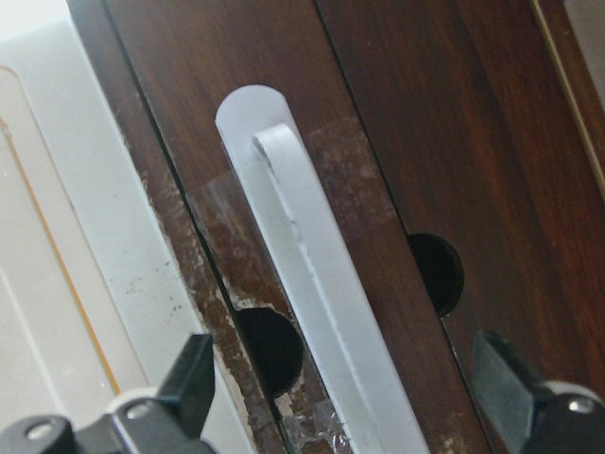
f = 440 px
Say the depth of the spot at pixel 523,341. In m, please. 0.198 metres.
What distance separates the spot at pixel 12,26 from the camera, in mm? 168 millimetres.
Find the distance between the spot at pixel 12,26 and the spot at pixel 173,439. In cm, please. 17.0 centimetres.
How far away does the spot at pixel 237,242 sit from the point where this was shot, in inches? 6.9 inches.
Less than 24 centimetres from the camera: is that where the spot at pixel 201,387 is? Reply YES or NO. YES.
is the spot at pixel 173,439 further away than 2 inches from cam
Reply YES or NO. YES.
